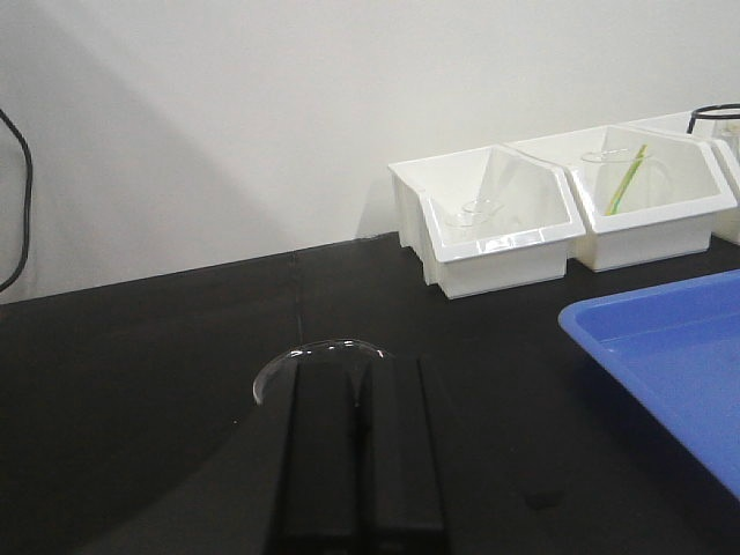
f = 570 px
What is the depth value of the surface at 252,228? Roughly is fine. 82cm.
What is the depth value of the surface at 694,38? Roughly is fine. 82cm.
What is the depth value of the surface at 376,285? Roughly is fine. 67cm.
